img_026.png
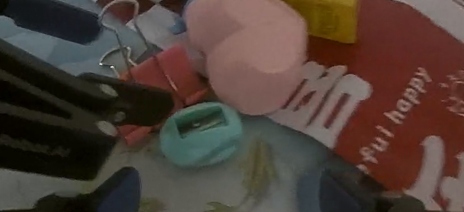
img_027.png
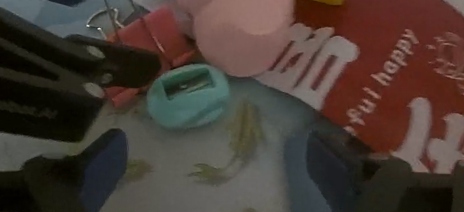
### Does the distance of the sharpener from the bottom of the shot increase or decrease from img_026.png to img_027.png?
increase

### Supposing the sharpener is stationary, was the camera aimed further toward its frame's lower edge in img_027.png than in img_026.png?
yes

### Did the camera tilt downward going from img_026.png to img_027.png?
yes

